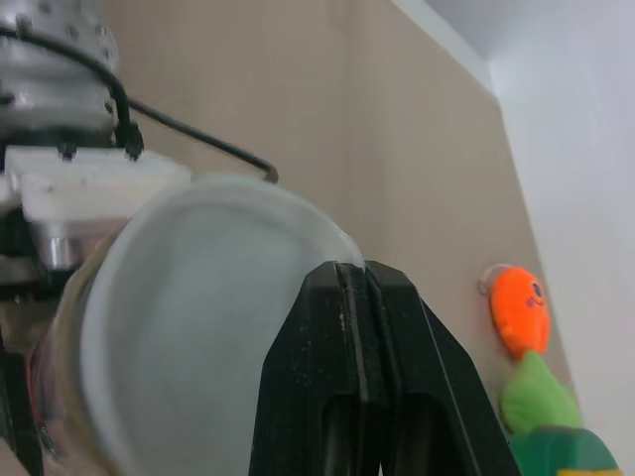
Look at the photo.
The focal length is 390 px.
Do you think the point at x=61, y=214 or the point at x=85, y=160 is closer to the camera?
the point at x=61, y=214

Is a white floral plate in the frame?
no

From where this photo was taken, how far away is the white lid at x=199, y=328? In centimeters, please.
~9.3 cm

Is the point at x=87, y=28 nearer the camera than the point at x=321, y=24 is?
yes

